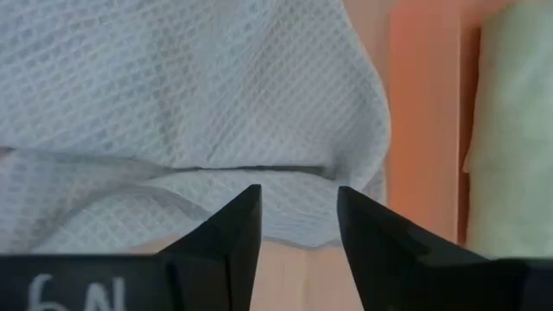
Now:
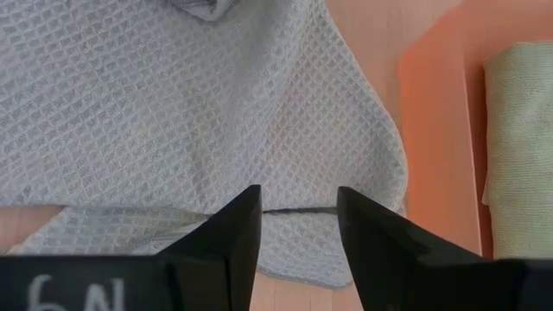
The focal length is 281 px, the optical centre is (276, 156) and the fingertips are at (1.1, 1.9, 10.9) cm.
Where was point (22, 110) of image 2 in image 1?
out of view
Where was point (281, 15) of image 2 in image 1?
out of view
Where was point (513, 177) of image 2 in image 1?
[498, 144]
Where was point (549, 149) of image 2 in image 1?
[538, 117]
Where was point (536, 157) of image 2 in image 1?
[524, 125]
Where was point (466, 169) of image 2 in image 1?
[449, 130]
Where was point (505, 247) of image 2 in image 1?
[481, 215]
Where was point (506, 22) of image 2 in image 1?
out of view
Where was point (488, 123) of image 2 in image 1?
[478, 87]
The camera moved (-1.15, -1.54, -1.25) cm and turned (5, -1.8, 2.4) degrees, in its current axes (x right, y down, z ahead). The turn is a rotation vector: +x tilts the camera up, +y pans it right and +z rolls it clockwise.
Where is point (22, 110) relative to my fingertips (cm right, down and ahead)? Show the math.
In image 1: out of view, so can't triangulate
Estimated depth ≈ 17.2 cm
Right of the camera ≈ -15.8 cm
Down from the camera ≈ -2.9 cm
Offset = (right, down, depth) - fingertips = (-15.8, -2.9, 17.2) - (1.1, 1.9, 10.9) = (-16.9, -4.8, 6.3) cm
Between the fingers? no
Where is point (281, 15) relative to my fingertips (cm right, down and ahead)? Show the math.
In image 1: out of view, so can't triangulate
Estimated depth ≈ 20.5 cm
Right of the camera = (x - centre x) · depth / focal length = (281 - 276) · 20.5 / 281 = 0.4 cm
Down from the camera = (y - centre y) · depth / focal length = (15 - 156) · 20.5 / 281 = -10.3 cm
Offset = (right, down, depth) - fingertips = (0.4, -10.3, 20.5) - (1.1, 1.9, 10.9) = (-0.7, -12.2, 9.6) cm
Between the fingers? no
